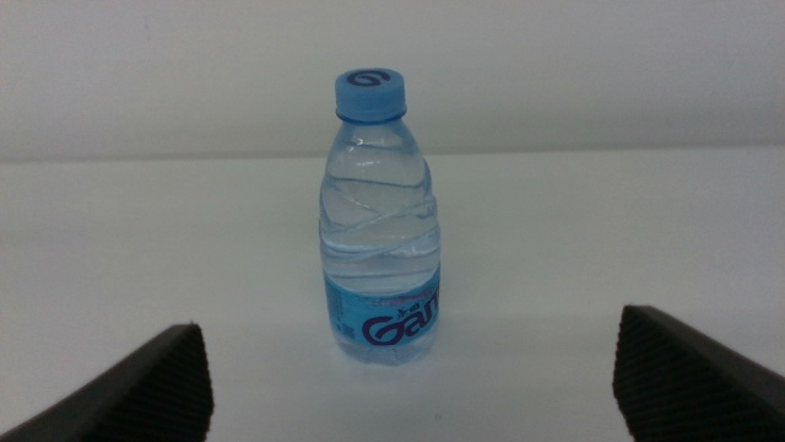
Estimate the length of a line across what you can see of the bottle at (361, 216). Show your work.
Physical size ≈ 5.8 cm
Edge pixels: (320, 216), (436, 216)
Size in the image = 436 − 320 = 116 px
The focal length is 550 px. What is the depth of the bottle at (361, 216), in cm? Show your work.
Distance = focal length × physical size ÷ size in the image = 550 × 5.8 ÷ 116 = 27.5 cm
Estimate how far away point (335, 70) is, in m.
0.536
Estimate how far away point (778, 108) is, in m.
0.562
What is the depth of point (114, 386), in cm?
9.0
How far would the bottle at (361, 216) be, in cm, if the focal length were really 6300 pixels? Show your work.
Distance = focal length × physical size ÷ size in the image = 6300 × 5.8 ÷ 116 = 315.0 cm
